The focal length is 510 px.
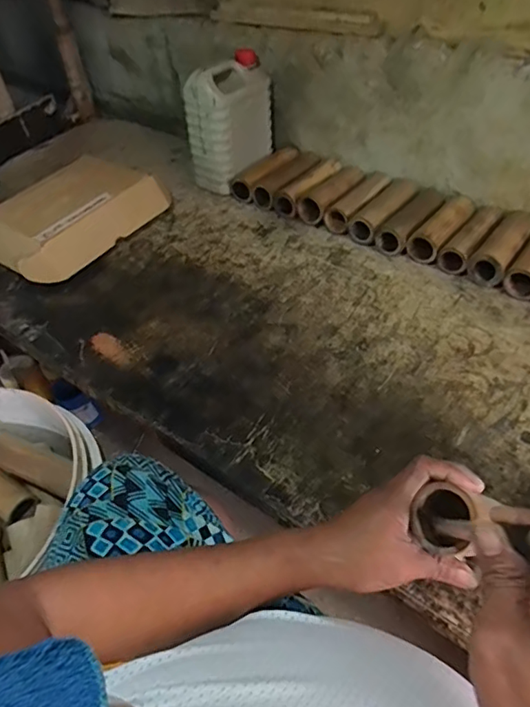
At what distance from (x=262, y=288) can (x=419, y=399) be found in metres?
0.328

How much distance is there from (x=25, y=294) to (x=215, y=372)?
0.411 metres

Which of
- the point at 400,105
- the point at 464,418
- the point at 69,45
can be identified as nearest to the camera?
the point at 464,418

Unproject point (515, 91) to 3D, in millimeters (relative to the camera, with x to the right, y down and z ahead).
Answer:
(399, -417, 815)

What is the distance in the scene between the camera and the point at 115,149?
1.314 m

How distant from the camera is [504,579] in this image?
10.26 inches

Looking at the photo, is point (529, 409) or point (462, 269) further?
point (462, 269)

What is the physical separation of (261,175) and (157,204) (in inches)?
8.77

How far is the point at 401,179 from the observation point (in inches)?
39.97

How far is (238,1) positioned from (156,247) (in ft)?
1.882

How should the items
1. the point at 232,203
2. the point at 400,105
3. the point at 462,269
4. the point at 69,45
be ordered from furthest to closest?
the point at 69,45, the point at 232,203, the point at 400,105, the point at 462,269

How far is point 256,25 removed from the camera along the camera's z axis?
1025 millimetres

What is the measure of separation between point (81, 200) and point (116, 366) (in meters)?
0.395

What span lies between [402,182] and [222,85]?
1.306ft

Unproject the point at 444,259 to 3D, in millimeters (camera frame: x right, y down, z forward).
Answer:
(301, -157, 860)

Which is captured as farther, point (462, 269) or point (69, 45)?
point (69, 45)

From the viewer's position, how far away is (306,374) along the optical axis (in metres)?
0.725

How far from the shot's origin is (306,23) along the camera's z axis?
3.160ft

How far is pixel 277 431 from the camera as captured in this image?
0.661 m

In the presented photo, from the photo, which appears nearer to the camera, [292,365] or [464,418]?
[464,418]

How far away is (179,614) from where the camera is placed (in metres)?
0.384

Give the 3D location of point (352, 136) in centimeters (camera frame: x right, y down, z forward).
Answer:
(17.5, -43.6, 102.7)

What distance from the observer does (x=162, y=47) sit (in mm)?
1187
